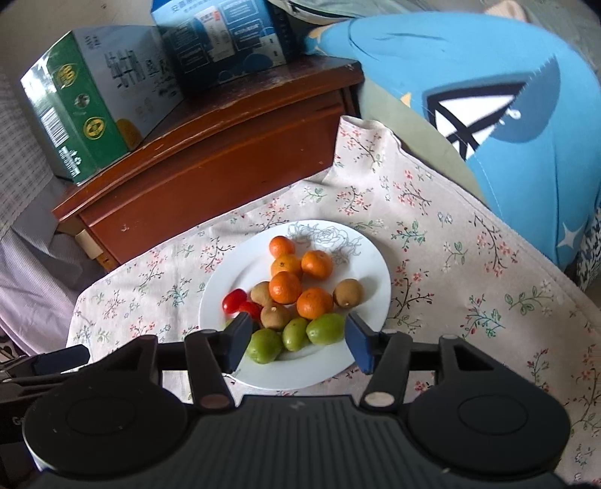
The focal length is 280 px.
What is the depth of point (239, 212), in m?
0.42
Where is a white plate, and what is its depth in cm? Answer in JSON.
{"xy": [245, 267], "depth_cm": 33.7}
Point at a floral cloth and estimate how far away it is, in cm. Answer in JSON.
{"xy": [464, 275], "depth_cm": 23.0}
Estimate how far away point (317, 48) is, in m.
0.38
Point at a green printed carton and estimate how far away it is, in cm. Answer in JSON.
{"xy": [103, 87], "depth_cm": 24.2}
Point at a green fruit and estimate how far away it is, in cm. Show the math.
Position in the image: (326, 330)
Opposite edges: (325, 314), (325, 345)
Apparent size = 345 - 314 = 31 px
Physical size: about 2.7 cm
Depth = focal length * physical size / apparent size = 280 * 2.7 / 31 = 24.4 cm
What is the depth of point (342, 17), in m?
0.31
